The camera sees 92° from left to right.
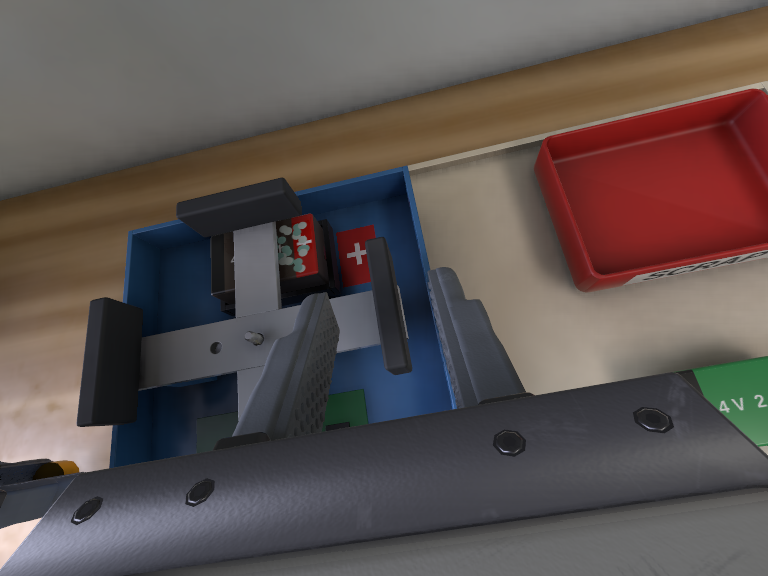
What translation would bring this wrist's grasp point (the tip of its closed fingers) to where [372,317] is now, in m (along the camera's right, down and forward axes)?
(-0.006, 0.011, 0.060)

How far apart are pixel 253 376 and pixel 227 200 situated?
0.344 ft

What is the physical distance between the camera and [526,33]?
33.1 centimetres

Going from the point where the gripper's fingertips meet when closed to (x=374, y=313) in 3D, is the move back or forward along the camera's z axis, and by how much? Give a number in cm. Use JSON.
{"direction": "forward", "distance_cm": 6.1}

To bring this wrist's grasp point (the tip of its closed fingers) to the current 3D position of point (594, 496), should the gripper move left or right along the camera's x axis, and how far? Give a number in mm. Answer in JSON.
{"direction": "right", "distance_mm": 27}

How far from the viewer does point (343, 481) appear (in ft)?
0.185

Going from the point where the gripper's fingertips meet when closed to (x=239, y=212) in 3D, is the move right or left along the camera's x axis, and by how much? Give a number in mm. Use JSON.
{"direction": "left", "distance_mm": 88}

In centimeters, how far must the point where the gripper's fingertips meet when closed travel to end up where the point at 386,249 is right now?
4.9

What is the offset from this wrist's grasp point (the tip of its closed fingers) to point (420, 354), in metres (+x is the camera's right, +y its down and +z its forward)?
(0.026, 0.039, 0.096)

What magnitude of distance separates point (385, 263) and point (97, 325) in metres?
0.165

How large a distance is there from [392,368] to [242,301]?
111 mm

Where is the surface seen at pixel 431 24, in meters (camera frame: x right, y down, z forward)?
(0.040, -0.221, 0.309)

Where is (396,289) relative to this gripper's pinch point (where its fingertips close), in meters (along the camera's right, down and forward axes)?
(0.008, -0.005, 0.047)

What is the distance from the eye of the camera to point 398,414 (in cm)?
23.9

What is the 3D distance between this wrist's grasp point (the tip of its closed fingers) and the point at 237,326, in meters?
0.115

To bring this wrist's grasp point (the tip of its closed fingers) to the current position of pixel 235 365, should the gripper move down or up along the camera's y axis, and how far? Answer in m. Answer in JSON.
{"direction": "down", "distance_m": 0.040}

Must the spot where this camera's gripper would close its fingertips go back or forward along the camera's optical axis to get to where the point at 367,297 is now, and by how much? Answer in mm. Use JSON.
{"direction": "forward", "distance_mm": 64}

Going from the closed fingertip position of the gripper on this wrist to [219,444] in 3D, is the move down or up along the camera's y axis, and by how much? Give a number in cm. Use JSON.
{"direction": "down", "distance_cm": 2.9}

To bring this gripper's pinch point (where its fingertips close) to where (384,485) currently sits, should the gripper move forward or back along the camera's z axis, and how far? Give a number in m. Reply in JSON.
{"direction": "back", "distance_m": 0.098}

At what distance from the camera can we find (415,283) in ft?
0.868
